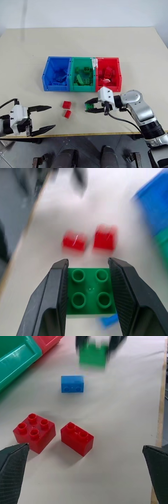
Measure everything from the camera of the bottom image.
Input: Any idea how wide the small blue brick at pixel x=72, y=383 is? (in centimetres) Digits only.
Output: 3.3
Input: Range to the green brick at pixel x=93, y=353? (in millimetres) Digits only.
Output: 213
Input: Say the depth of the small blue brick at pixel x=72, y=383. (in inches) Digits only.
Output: 9.5
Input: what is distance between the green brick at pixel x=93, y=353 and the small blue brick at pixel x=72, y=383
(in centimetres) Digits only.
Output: 4.8
